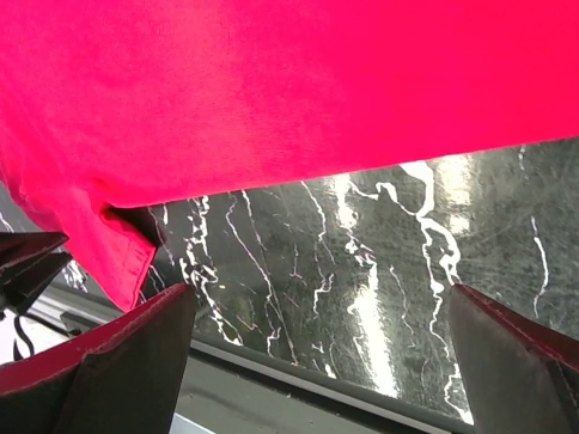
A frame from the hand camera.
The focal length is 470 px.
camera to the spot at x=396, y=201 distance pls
around 23.6cm
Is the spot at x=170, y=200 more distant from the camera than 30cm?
yes
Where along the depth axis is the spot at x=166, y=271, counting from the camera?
around 42.9cm
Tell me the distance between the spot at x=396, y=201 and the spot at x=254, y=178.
around 9.5cm
